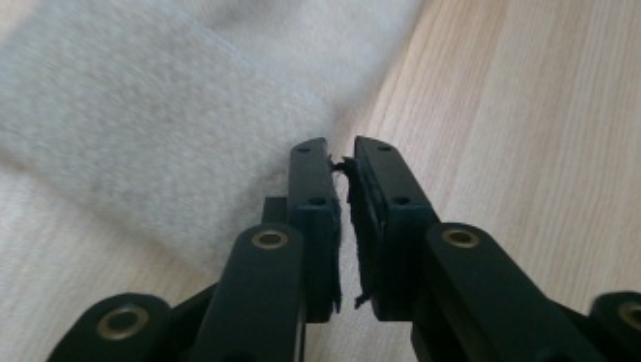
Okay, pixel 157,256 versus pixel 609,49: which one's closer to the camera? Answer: pixel 157,256
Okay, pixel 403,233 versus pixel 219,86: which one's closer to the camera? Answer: pixel 403,233
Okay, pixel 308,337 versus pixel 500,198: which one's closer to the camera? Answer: pixel 308,337
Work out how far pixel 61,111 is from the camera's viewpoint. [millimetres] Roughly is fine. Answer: roughly 96 mm
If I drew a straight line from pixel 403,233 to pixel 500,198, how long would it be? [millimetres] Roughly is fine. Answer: roughly 68 mm
